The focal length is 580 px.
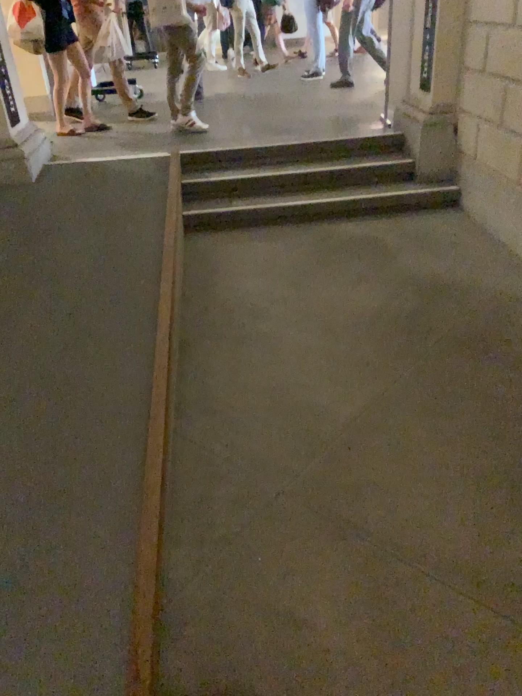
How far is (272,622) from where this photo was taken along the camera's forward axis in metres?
1.56

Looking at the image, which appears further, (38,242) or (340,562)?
(38,242)

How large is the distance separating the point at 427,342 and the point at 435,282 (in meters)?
0.67

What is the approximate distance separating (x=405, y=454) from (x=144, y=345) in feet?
3.91

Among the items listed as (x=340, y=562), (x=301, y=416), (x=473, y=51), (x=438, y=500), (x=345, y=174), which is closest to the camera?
(x=340, y=562)

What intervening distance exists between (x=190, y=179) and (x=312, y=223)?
3.44ft

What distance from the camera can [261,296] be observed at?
10.8ft

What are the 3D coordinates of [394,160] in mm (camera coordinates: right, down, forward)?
(1067, -1429, 4574)

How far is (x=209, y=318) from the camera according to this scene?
10.2ft

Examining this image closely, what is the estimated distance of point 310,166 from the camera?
4641 mm

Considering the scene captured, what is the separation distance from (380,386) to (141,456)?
1080 mm

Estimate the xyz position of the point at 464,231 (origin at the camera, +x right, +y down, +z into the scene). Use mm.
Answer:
(1413, -754, 3971)

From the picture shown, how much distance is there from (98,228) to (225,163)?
5.00ft

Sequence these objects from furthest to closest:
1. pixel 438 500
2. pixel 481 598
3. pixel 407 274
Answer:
pixel 407 274, pixel 438 500, pixel 481 598

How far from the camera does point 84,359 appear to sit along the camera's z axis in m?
2.48

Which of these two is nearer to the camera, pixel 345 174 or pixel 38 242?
pixel 38 242

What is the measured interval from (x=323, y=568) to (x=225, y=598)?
30cm

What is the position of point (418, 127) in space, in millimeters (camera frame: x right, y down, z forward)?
(1208, -1618, 4383)

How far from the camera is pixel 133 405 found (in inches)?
87.3

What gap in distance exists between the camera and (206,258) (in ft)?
12.6

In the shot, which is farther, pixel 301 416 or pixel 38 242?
pixel 38 242

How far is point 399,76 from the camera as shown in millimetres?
4648

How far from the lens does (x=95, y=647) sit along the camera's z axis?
148 cm
